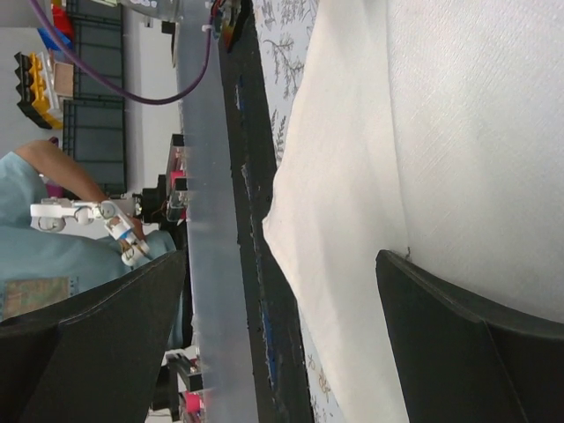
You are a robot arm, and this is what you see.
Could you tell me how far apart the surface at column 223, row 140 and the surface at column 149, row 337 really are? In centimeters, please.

34.8 centimeters

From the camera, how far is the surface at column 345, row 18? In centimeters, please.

16.8 centimeters

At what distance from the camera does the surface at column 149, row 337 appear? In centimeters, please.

11.0 centimeters

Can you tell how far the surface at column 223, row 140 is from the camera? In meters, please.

0.431 meters

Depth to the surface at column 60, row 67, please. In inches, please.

83.6 inches

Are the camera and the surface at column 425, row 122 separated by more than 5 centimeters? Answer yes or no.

yes

